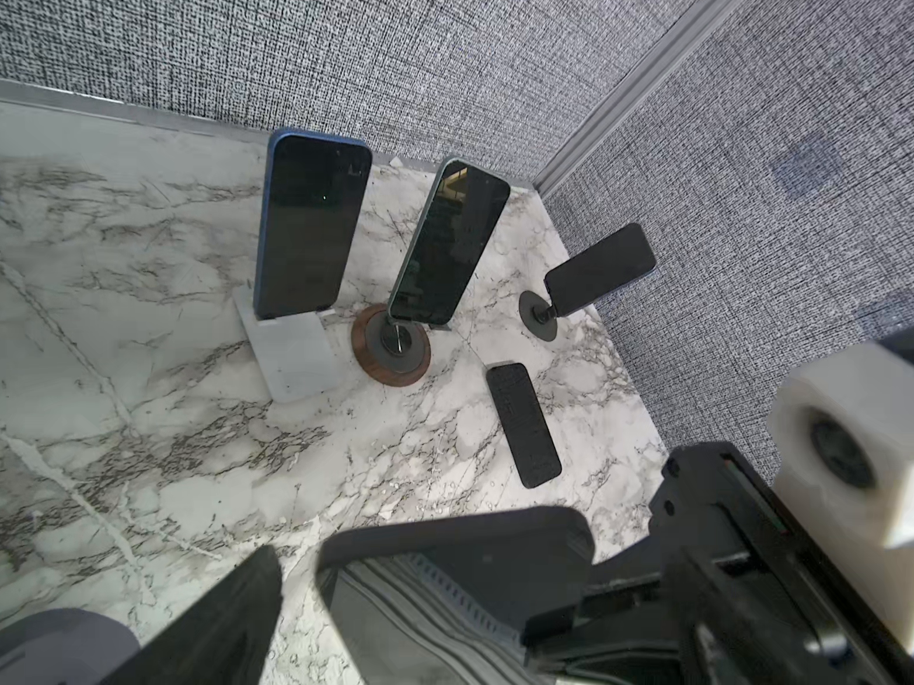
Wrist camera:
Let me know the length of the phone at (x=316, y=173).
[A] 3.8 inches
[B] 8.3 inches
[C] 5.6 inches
C

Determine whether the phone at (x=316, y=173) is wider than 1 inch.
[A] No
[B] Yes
B

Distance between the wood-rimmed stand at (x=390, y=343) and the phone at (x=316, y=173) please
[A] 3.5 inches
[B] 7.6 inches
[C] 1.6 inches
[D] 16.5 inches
B

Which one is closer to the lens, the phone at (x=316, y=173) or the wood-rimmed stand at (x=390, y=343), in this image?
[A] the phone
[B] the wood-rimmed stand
A

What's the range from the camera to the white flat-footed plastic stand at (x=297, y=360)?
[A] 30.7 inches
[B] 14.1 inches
B

